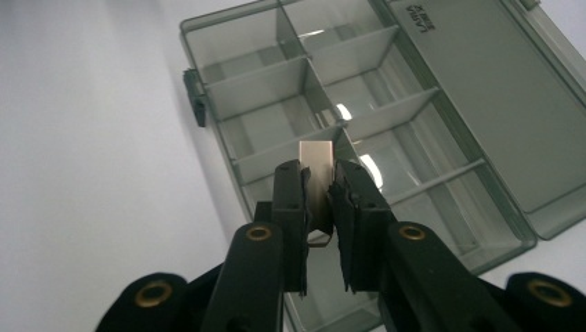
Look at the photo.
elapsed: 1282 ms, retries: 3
**Tell me the distance from the viewpoint to the thin divider seen at (317, 152).**
0.116 metres.

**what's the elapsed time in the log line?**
1282 ms

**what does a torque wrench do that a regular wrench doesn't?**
It lets you tighten a fastener to a specific torque.

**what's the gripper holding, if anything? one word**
Block

**Quick check: how far is the thin divider seen at (317, 152) from the spot at pixel (111, 240)?**
0.142 metres.

**The spot at pixel (36, 18) is it farther from camera than the spot at pixel (111, 240)? Answer yes or no.**
Yes.

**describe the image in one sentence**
A black two-fingered gripper holds a small tan block over an open, greenish-grey plastic box with several compartments on a white surface.

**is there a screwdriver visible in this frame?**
No, no screwdriver visible.

